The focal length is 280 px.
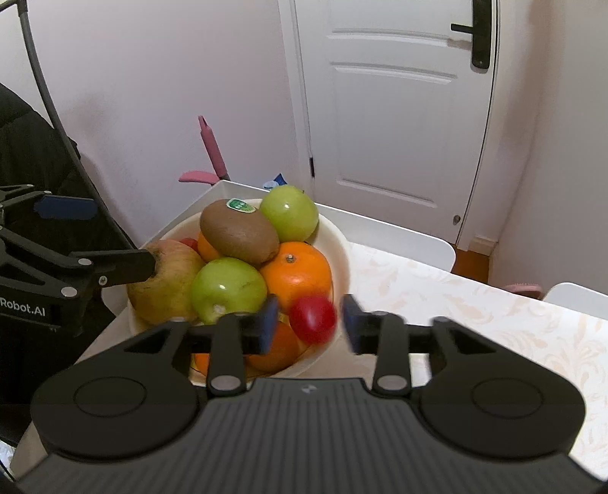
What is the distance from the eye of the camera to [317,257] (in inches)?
8.07

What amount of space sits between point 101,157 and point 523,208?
1265mm

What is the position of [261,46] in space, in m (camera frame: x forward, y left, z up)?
(0.859, 0.170, 0.695)

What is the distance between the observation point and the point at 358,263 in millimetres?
249

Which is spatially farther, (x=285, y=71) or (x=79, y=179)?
(x=285, y=71)

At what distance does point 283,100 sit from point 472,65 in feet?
2.480

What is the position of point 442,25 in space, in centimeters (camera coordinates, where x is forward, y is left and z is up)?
(64.6, -43.6, 68.3)

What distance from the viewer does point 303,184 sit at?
1.415 m

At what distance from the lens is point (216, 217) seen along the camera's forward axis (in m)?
0.189

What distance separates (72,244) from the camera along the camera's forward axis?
39.3 cm

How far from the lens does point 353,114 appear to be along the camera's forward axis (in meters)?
1.053

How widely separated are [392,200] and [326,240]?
1.070m

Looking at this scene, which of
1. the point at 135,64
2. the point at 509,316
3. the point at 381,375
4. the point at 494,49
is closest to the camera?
the point at 381,375

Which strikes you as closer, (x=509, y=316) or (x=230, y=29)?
(x=509, y=316)

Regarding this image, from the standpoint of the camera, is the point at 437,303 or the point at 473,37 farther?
the point at 473,37

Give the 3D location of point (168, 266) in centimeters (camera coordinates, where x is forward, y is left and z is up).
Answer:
(18.0, 9.7, -2.1)

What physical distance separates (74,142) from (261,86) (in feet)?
2.352

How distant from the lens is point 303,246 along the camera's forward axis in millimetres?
209

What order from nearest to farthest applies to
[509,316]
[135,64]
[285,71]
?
[509,316], [135,64], [285,71]

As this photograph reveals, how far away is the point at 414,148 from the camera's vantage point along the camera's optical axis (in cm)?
101.5

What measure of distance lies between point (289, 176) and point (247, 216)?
1.143m

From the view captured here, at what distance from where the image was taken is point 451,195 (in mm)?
1059

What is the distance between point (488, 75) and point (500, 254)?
699 mm
